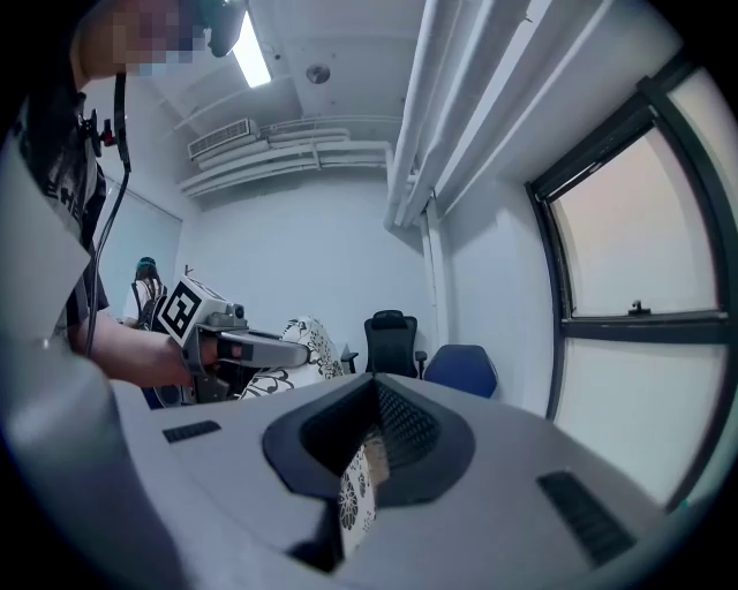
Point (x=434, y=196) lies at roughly 1.43 m from the camera.
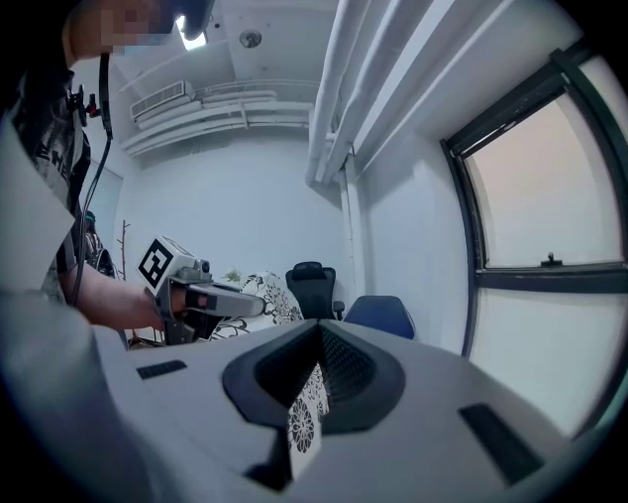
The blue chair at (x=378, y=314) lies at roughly 0.85 m from the camera.
